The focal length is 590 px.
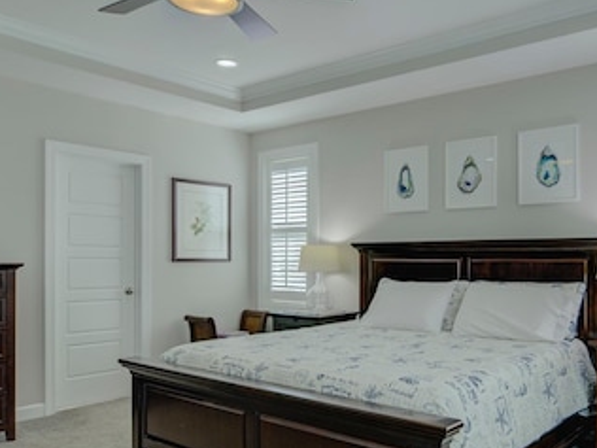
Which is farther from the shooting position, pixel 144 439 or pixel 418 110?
pixel 418 110

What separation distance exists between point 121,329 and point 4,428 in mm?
1443

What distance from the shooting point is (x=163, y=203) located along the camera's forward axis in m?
5.71

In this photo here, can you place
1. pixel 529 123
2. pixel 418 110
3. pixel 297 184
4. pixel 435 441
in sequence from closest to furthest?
1. pixel 435 441
2. pixel 529 123
3. pixel 418 110
4. pixel 297 184

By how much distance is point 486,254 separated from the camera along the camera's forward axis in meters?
4.30

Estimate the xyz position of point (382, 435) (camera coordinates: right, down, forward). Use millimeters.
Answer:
(342, 853, 2298)

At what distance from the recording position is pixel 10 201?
4815mm

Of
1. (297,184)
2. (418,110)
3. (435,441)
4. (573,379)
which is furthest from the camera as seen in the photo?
(297,184)

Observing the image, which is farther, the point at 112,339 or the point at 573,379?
the point at 112,339

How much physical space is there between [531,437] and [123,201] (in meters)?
4.10

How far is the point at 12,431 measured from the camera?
4220mm

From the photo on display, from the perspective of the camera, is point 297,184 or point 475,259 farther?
point 297,184

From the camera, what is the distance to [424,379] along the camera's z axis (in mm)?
2444

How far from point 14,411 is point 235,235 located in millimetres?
2704

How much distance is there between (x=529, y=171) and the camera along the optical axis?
13.9ft

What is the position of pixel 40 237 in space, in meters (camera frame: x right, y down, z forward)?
(-2.00, 0.12, 4.95)

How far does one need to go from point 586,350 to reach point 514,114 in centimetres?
186

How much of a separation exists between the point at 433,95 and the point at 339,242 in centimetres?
162

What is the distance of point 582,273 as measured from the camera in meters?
3.79

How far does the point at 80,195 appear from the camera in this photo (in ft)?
17.3

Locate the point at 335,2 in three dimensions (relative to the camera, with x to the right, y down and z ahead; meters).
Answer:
(0.24, -1.33, 3.64)

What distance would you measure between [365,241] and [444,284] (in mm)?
1279

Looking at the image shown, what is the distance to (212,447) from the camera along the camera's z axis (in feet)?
10.2
